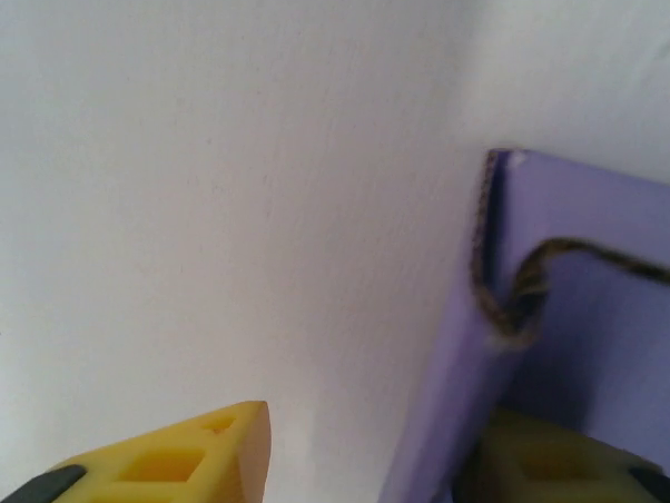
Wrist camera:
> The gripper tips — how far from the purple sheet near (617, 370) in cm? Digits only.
5.0
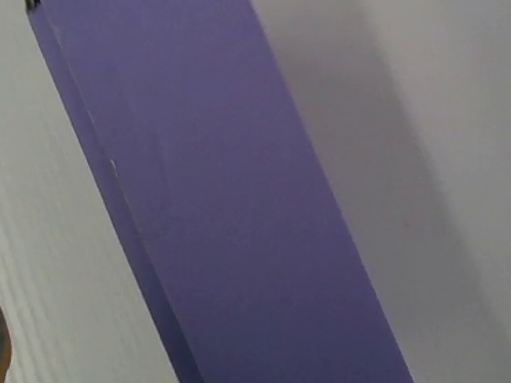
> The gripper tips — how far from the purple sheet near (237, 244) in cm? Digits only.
2.0
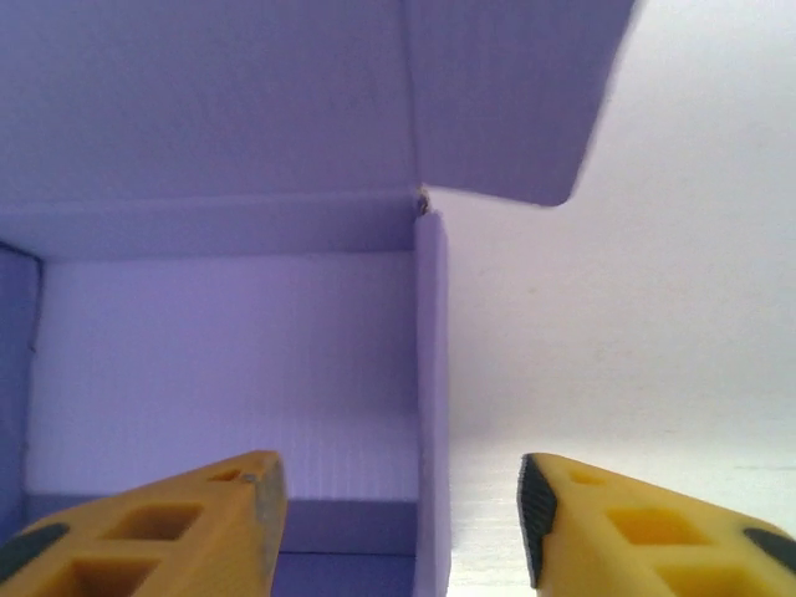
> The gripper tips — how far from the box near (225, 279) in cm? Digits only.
10.8
